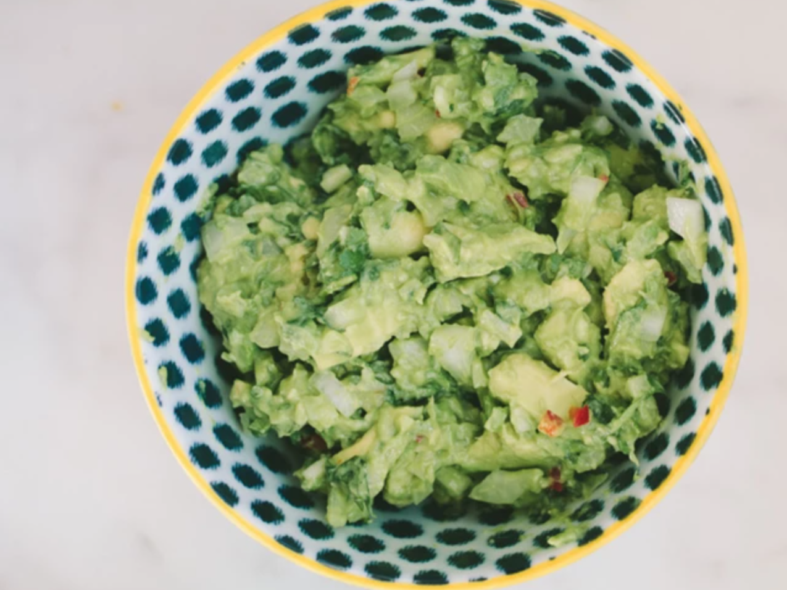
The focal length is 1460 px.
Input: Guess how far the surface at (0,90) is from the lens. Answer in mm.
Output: 346mm.
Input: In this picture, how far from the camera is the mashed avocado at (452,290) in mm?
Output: 287mm.
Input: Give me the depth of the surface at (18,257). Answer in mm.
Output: 345mm.
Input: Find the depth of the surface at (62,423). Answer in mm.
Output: 344mm.
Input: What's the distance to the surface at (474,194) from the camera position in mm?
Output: 287mm.
